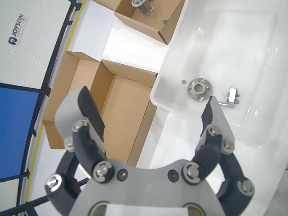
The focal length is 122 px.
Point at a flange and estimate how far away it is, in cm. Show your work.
Location: (199, 88)
Edges: (199, 78), (199, 101)
Apparent span = 101 - 78 = 23 px
Physical span: about 5.5 cm
Distance from the camera = focal length * physical span / apparent span = 122 * 5.5 / 23 = 29.2 cm
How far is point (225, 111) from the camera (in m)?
0.257
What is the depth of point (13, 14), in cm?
129.4
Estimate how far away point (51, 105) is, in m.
0.496
